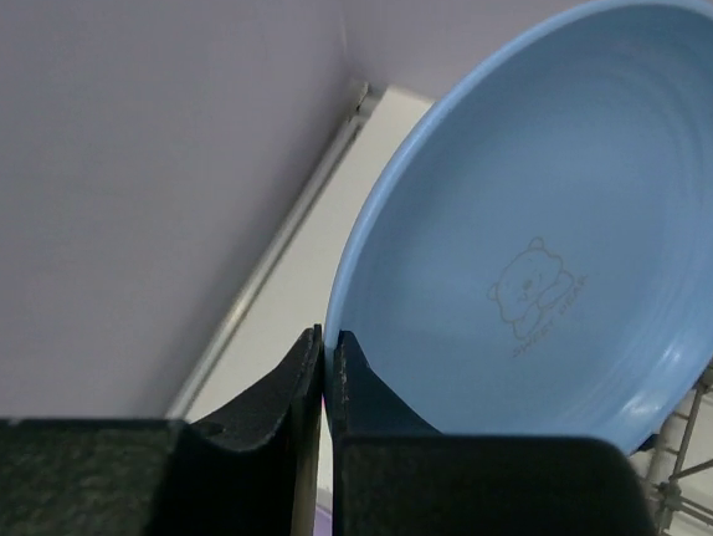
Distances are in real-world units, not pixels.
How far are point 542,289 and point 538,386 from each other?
0.046m

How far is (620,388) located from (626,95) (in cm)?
13.2

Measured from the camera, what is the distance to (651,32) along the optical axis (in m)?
0.140

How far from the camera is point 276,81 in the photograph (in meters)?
0.439

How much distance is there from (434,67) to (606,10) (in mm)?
394

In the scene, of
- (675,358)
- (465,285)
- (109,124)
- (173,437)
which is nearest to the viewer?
(173,437)

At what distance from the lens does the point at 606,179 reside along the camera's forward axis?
0.174 meters

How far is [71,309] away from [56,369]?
4.8 centimetres

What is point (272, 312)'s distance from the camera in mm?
479

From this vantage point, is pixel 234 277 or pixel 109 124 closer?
pixel 109 124

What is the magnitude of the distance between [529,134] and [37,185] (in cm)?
26.5

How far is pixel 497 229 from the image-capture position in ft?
0.543

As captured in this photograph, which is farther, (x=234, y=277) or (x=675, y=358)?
(x=234, y=277)

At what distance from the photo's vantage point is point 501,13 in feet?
1.318

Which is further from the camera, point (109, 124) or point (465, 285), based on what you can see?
point (109, 124)

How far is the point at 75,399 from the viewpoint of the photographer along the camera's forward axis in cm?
36.8

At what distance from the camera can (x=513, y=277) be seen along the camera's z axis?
0.581 ft

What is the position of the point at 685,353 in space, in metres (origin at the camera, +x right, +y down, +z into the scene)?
(0.147, 0.038, 0.216)

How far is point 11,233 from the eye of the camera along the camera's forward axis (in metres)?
0.270

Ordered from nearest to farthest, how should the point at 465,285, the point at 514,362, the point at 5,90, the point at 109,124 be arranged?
the point at 465,285 < the point at 514,362 < the point at 5,90 < the point at 109,124

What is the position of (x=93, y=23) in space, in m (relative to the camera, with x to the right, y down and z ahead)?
(-0.144, -0.134, 0.265)

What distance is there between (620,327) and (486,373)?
7.1 cm

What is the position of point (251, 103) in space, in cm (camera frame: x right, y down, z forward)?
(-9.1, -14.1, 42.1)
